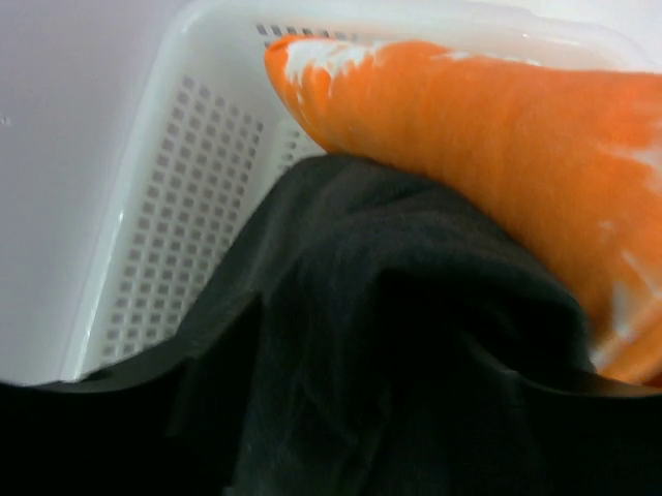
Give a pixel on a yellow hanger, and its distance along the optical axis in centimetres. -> I can't answer that: there isn't a yellow hanger in the photo.
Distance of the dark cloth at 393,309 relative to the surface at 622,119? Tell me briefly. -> approx 7 centimetres
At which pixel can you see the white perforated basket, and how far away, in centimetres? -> 177,208, 28 centimetres
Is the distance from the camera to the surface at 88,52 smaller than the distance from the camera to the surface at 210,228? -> yes
